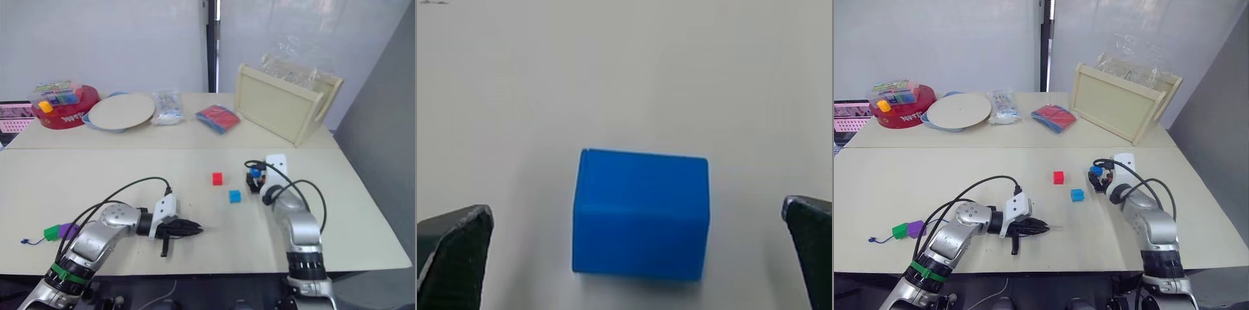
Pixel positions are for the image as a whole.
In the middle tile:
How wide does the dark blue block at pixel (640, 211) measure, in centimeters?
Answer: 2.8 cm wide.
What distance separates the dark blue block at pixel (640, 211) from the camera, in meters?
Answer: That's 0.107 m.
